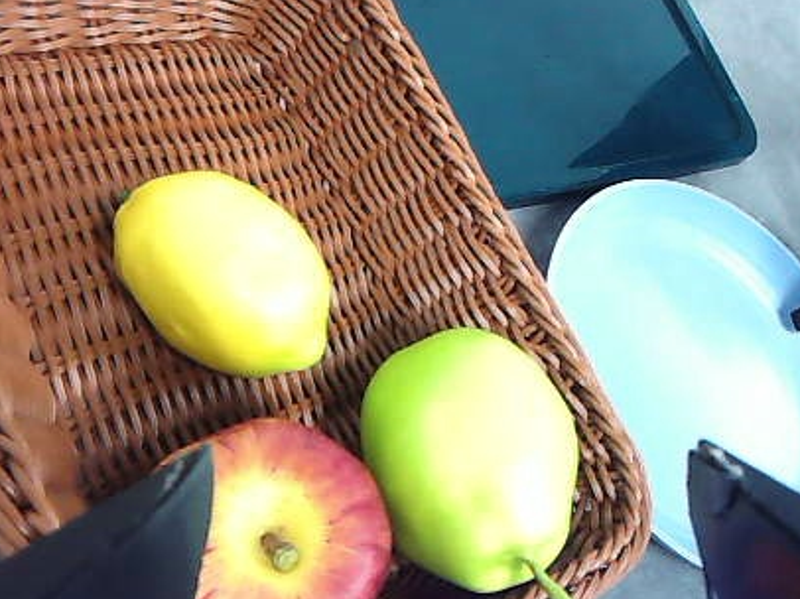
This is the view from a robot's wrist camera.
- Which sideways nudge to the green apple at (469, 450) is the risky one with the lemon nearby, right or left from the camera's view?
- left
- After img = np.fliplr(img), which side of the lemon is the green apple at (469, 450) on, right or left?
- left
- The black tray at (558, 56) would fall on which page of a book spread, right or left, if the image is printed mirrored?
- left
- If the black tray at (558, 56) were knocked straight sideways toward the closer of the photo's left and right edges, which edge would it head for, left or right?
- right
